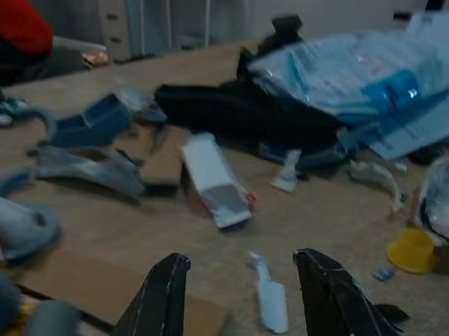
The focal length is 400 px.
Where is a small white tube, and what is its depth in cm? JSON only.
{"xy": [268, 304], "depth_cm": 25.6}
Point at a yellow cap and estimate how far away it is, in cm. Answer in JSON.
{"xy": [411, 250], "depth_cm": 28.0}
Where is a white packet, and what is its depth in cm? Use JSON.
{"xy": [216, 179], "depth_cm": 33.7}
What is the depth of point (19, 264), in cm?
29.4
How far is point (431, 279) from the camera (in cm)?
27.2
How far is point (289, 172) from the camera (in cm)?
37.8
